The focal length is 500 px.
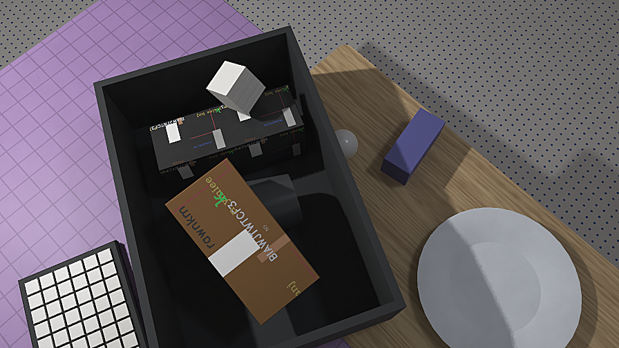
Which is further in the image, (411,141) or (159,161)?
(411,141)

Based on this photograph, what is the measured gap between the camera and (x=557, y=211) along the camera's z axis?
1.387 m

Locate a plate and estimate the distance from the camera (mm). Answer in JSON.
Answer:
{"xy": [498, 282], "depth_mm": 633}

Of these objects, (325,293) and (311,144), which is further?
(311,144)

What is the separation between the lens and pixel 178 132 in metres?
0.638

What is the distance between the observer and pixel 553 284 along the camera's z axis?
0.625 meters

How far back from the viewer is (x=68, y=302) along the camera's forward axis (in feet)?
2.037

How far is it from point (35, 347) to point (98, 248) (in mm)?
135

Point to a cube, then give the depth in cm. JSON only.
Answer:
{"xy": [236, 87], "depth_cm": 60.0}

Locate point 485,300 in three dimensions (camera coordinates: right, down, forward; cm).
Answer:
(22.1, 15.9, 62.5)

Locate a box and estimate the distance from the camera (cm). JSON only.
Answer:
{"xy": [242, 241], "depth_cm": 54.3}

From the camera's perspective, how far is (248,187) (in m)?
0.545

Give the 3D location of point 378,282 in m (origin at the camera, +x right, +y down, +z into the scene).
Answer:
(0.079, 0.125, 0.572)

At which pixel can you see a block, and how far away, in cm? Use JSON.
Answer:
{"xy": [412, 146], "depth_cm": 66.5}

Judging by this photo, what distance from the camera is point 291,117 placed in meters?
0.639

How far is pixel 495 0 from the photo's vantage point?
1671 mm

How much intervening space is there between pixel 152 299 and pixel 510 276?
0.438 m

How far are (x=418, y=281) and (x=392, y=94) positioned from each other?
28.2 centimetres

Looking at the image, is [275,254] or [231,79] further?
[231,79]

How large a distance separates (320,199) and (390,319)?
0.181m

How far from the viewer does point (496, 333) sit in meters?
0.610
